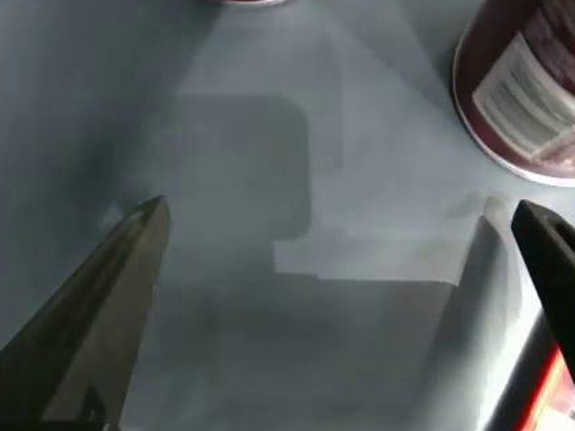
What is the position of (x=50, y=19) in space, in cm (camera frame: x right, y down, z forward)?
(-8.8, -7.3, 17.1)

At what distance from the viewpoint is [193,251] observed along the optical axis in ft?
0.49

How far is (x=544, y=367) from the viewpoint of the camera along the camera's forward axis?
5.07 inches

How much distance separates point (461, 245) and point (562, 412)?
5.8 cm

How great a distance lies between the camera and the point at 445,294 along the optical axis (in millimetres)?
134

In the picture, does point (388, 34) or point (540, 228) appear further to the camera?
point (388, 34)

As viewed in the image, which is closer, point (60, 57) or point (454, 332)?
point (454, 332)

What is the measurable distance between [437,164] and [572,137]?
0.141ft

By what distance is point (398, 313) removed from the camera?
0.442 ft

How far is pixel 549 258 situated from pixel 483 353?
3.8 cm

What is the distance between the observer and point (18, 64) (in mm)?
170

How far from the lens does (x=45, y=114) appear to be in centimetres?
16.6

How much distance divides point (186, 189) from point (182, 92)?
35mm

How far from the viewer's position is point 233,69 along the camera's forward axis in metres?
0.16

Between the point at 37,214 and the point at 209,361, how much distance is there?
80 mm

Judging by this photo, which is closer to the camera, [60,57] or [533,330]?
[533,330]

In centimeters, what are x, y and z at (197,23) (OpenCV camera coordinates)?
(-3.2, -6.8, 16.2)

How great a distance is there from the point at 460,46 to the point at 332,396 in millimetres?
116

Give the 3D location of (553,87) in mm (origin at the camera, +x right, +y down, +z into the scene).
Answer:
(59, -28, 96)

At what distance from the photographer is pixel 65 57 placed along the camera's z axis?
0.17 m

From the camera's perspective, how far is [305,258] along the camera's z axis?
0.14 m
